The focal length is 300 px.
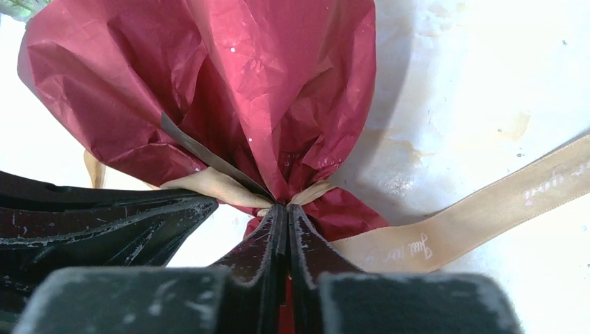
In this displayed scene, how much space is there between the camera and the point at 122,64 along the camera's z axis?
16.4 cm

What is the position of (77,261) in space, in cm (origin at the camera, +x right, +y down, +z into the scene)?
(-9.9, 4.2, 13.5)

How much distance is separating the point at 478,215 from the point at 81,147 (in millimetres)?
416

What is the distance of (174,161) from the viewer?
196 millimetres

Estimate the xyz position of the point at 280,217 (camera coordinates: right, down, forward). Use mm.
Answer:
(-6, 19, 121)

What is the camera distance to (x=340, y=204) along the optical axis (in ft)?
0.529

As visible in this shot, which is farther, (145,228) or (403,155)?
(403,155)

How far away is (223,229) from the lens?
0.846 feet

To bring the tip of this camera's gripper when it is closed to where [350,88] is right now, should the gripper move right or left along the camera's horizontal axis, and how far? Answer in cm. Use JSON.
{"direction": "right", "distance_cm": 3.2}

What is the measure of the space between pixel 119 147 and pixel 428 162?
0.644ft

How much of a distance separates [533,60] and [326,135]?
0.122 m

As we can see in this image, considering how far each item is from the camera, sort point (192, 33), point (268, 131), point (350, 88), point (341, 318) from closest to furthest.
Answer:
point (341, 318)
point (268, 131)
point (350, 88)
point (192, 33)

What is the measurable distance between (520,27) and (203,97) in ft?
0.607

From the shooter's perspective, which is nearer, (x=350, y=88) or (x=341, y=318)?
(x=341, y=318)

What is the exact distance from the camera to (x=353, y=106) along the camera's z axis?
0.157 metres

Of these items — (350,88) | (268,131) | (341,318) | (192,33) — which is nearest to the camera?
(341,318)

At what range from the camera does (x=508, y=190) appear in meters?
0.166

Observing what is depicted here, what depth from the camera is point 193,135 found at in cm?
17.9

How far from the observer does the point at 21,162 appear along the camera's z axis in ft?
1.422

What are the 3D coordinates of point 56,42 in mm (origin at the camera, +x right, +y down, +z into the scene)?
(-130, -69, 162)

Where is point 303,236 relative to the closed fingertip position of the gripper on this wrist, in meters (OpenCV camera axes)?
(0.007, 0.002, -0.050)

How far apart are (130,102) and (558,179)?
0.242m

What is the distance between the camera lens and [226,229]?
256mm

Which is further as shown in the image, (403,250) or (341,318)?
(403,250)

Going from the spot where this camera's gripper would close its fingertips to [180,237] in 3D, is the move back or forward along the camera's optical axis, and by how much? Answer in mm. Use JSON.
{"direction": "forward", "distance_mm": 34}

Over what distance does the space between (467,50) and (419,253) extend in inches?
4.93

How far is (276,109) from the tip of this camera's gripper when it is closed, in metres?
0.050
